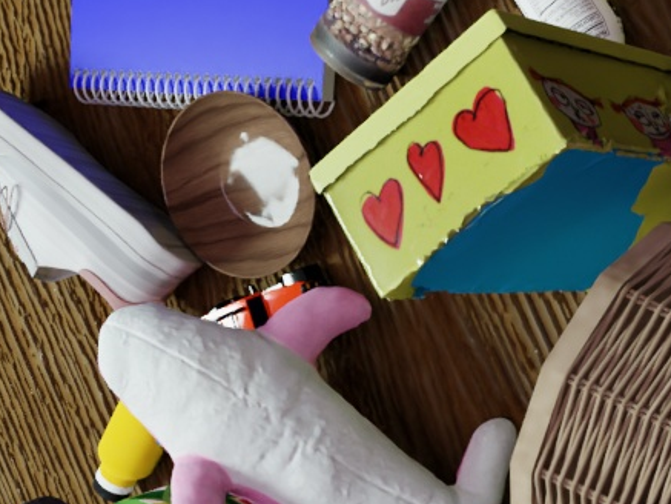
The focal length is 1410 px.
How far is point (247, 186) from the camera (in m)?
0.885
